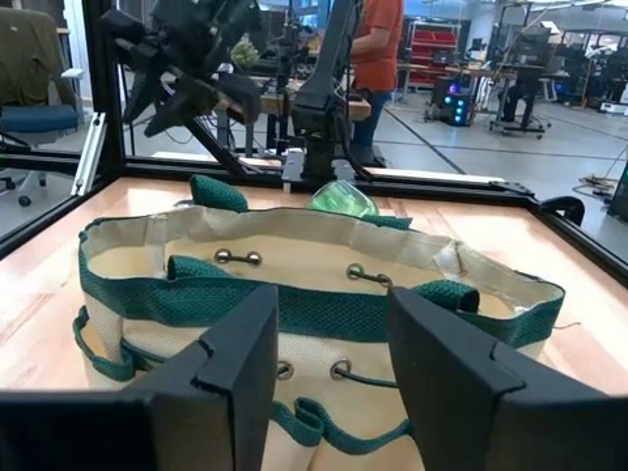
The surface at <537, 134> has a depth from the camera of 507.0 centimetres.
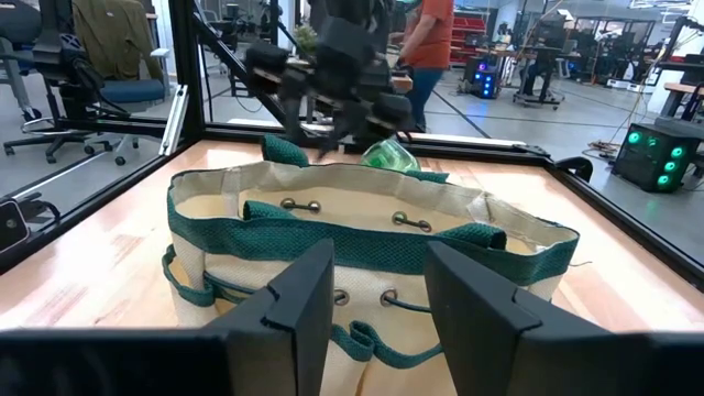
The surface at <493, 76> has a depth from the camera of 483.1 centimetres.
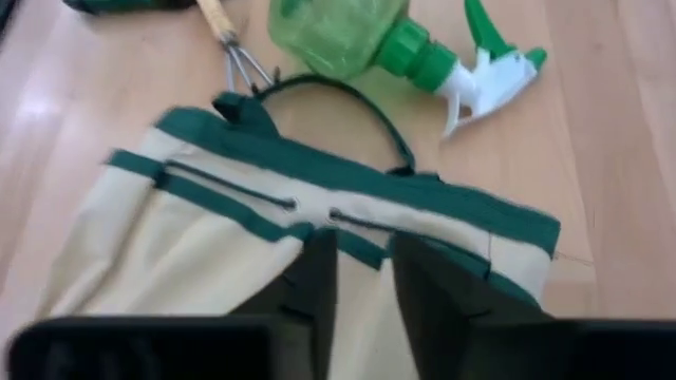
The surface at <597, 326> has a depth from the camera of 3.5 centimetres.
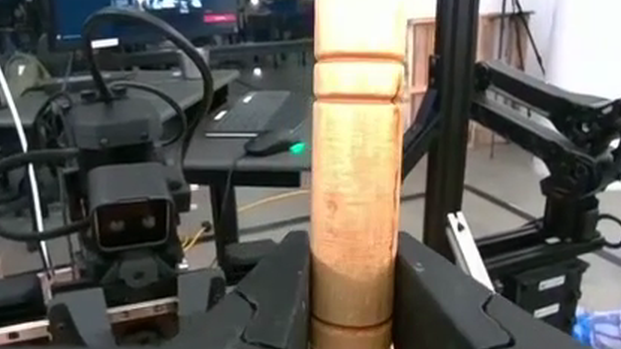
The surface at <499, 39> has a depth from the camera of 368.9 centimetres.
